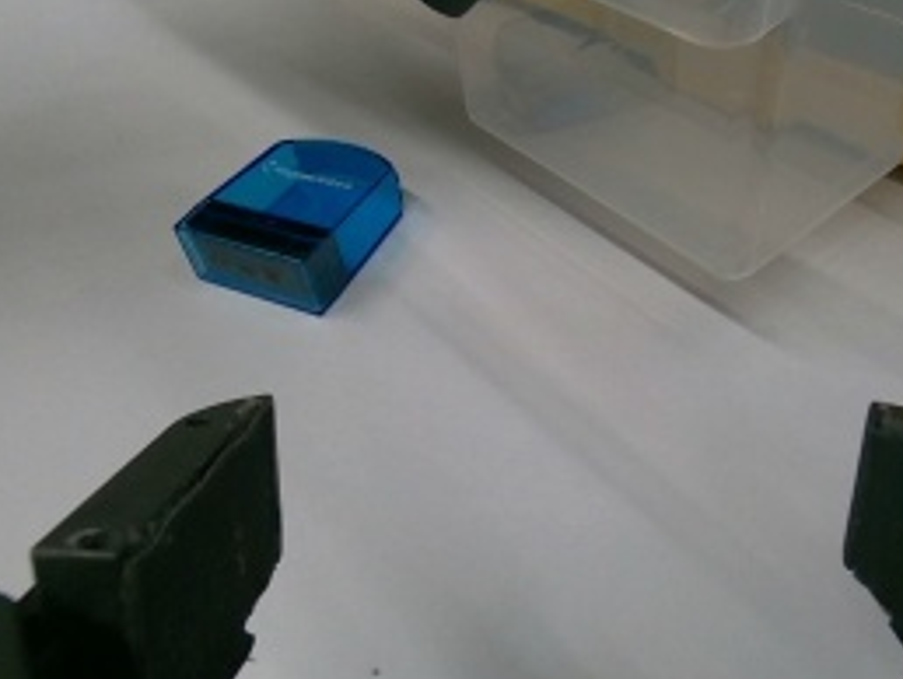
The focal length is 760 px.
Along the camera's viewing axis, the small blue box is 9 inches out.
